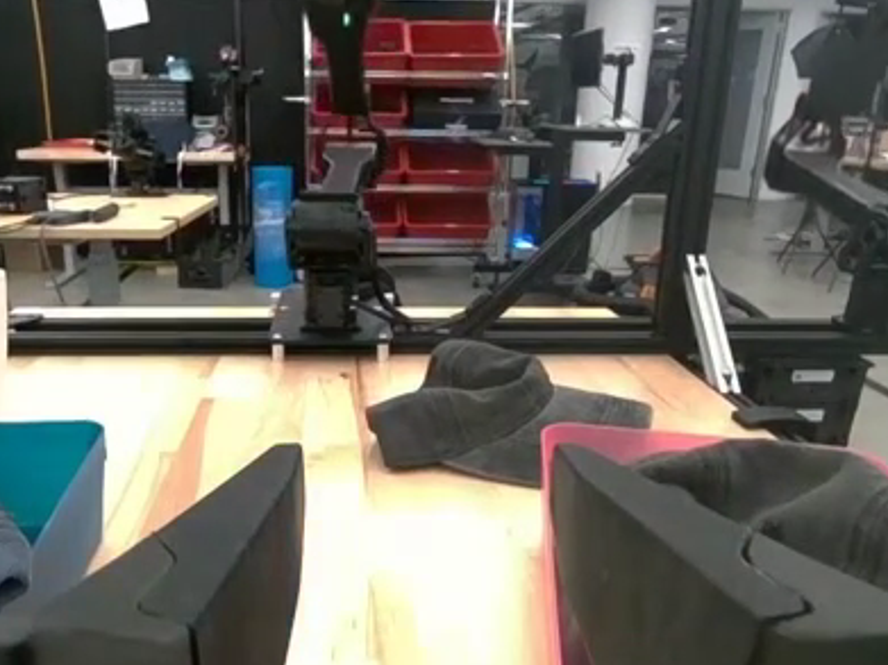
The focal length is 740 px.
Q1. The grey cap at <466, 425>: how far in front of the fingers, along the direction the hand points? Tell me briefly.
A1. 0.402 meters forward.

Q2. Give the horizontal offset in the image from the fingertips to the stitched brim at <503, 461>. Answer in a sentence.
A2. I'd say 0.090 meters right.

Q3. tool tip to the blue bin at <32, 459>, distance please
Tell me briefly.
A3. About 0.398 meters.

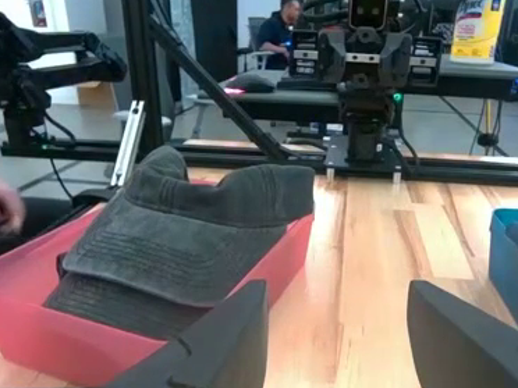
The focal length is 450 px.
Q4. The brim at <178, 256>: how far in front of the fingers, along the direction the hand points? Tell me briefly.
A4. 0.197 meters forward.

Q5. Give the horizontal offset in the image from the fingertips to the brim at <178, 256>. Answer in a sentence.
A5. I'd say 0.098 meters left.

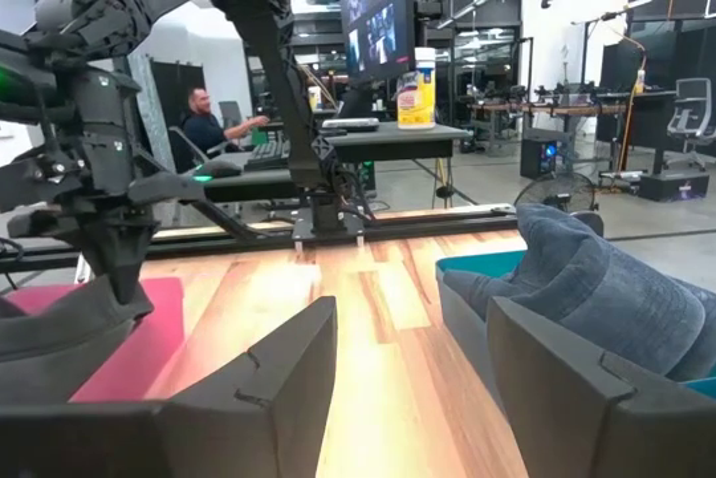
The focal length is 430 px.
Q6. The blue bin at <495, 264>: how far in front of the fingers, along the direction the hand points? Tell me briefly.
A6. 0.352 meters forward.

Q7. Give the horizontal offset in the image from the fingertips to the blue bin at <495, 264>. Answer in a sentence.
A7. I'd say 0.125 meters right.

